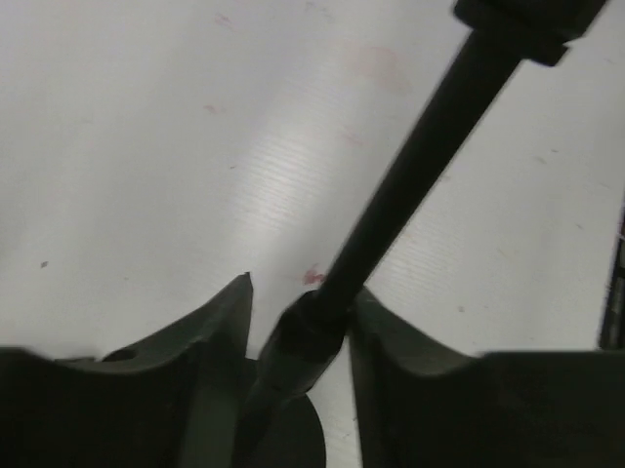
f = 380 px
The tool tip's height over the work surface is 13.1 centimeters.
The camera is 28.0 centimeters above the work surface.
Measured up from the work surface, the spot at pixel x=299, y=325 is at 16.6 centimeters.
